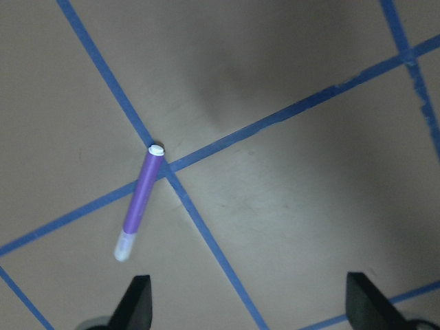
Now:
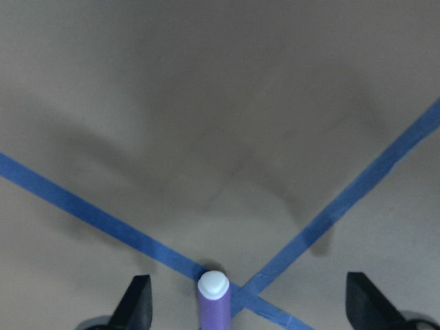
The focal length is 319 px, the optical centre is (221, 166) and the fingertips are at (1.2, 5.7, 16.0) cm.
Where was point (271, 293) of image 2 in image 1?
[181, 175]
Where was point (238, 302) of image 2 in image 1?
[163, 172]
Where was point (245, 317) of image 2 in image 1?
[163, 183]
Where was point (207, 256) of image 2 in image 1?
[159, 137]
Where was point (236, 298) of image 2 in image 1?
[163, 169]
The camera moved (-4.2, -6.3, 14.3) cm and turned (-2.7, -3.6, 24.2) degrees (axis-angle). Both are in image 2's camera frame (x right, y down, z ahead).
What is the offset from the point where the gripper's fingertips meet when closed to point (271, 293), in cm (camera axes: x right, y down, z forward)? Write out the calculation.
Match in image 1: (181, 175)
Lens distortion: small
Corrected for the turn = (181, 175) rotated by (2.7, 3.6, -24.2) degrees = (205, 172)
Parallax in y = 172 - 293 = -121 px
Pixels from centre = 172 - 166 = 6 px
Depth = (focal length × move down - pixels from centre × move ahead) / parallax = (319 × (-6.3) - 6 × 14.3) / (-121) = (-2009.7 - 85.8) / (-121) = -2095.5 / (-121) = 17.3 cm
Right of the camera = (x - centre x) × depth / focal length = (271 - 221) × 17.3 / 319 = 2.7 cm
Down from the camera = (y - centre y) × depth / focal length = (293 - 166) × 17.3 / 319 = 6.9 cm
From the fingertips = (right, down, depth) - fingertips = (2.7, 6.9, 17.3) - (1.2, 5.7, 16.0) = (1.5, 1.2, 1.3) cm
If I closed now, would that point be between the fingertips? maybe
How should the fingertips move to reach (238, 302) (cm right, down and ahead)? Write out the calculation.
Match in image 1: (163, 172)
Lens distortion: small
Corrected for the turn = (163, 172) rotated by (2.7, 3.6, -24.2) degrees = (187, 176)
Parallax in y = 176 - 302 = -126 px
Pixels from centre = 176 - 166 = 10 px
Depth = (focal length × move down - pixels from centre × move ahead) / parallax = (319 × (-6.3) - 10 × 14.3) / (-126) = (-2009.7 - 143) / (-126) = -2152.7 / (-126) = 17.1 cm
Right of the camera = (x - centre x) × depth / focal length = (238 - 221) × 17.1 / 319 = 0.9 cm
Down from the camera = (y - centre y) × depth / focal length = (302 - 166) × 17.1 / 319 = 7.3 cm
From the fingertips = (right, down, depth) - fingertips = (0.9, 7.3, 17.1) - (1.2, 5.7, 16.0) = (-0.3, 1.6, 1.1) cm
If I closed now, would that point be between the fingertips? maybe
